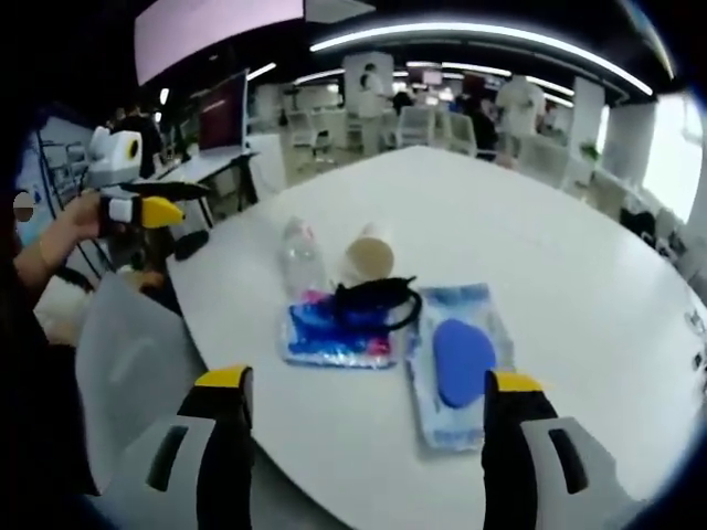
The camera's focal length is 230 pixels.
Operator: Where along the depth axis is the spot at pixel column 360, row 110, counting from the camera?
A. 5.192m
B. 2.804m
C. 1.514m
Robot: B
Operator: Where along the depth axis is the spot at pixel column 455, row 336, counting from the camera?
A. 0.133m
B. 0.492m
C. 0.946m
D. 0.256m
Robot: D
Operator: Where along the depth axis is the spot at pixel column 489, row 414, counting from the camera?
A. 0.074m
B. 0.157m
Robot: A
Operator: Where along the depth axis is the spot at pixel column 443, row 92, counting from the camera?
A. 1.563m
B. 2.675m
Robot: B
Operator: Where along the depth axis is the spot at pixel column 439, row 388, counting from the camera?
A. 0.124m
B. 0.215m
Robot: B
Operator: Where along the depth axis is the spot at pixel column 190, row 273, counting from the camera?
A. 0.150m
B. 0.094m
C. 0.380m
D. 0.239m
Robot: C
